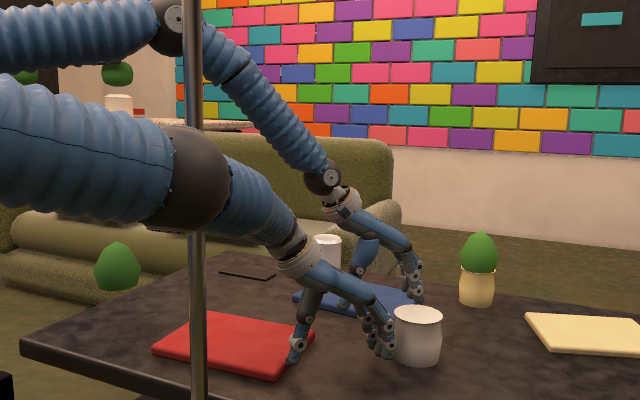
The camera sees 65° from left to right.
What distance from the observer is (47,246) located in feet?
8.514

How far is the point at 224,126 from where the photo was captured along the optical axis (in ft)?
10.748

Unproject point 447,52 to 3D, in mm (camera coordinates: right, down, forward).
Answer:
(1054, -1219, 4162)

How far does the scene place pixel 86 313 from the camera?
1.299 metres

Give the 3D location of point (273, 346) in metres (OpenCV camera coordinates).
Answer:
(-0.101, 0.317, 1.089)

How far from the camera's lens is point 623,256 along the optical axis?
144.75 inches

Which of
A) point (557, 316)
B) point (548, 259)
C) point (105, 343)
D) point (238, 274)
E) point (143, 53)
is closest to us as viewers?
point (105, 343)

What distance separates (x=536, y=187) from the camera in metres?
4.063

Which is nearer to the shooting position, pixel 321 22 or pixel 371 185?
pixel 371 185

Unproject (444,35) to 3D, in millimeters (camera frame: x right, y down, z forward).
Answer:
(1027, -1356, 4151)

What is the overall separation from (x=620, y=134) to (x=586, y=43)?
722 mm

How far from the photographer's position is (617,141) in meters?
3.767

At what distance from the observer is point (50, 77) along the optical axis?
4495 millimetres

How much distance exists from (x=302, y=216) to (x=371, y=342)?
167.1cm

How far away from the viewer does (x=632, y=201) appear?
3806 millimetres

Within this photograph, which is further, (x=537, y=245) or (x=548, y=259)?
(x=537, y=245)

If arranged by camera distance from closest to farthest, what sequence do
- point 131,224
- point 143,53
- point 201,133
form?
point 201,133, point 131,224, point 143,53

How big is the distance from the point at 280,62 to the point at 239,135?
84.24 inches

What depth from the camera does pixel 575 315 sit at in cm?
130.5

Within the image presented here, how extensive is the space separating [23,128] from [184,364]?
2.617ft

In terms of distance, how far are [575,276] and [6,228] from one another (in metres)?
3.349

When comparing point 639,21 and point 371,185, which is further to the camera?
point 639,21

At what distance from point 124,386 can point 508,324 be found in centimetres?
92.5
